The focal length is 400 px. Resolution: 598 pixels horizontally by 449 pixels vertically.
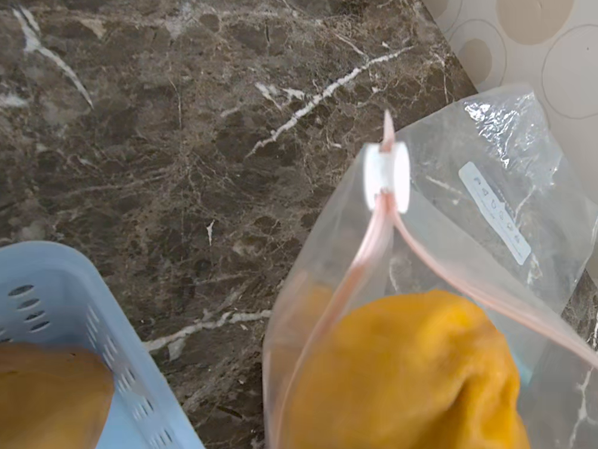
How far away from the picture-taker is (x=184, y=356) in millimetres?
265

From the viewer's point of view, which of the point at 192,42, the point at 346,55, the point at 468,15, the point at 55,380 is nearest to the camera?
the point at 55,380

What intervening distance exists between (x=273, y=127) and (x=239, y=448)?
23.2 cm

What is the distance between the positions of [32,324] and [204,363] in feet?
0.290

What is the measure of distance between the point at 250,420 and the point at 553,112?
1.727 feet

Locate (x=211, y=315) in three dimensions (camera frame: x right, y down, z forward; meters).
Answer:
(-0.053, 0.057, 0.281)

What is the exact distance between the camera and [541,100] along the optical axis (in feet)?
1.700

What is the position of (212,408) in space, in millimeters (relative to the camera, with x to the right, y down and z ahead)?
(-50, 106, 258)

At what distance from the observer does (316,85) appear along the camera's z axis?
403 mm

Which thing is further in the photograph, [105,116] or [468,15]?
[468,15]

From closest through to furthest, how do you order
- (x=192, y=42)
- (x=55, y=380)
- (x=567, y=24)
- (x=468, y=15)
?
(x=55, y=380) → (x=192, y=42) → (x=567, y=24) → (x=468, y=15)

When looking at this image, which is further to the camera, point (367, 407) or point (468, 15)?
point (468, 15)

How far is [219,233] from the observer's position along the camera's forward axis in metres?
0.308

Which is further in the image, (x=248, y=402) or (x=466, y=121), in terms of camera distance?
(x=466, y=121)

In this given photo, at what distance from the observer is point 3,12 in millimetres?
323

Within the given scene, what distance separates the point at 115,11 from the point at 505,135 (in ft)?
1.290

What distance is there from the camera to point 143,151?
314 mm

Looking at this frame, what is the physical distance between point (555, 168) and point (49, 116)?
510 millimetres

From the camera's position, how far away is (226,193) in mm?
323

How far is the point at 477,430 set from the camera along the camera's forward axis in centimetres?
6.9

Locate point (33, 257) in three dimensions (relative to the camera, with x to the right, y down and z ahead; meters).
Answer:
(-0.097, 0.014, 0.186)

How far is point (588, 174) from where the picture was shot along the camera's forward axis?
19.35 inches

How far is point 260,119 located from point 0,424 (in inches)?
9.92
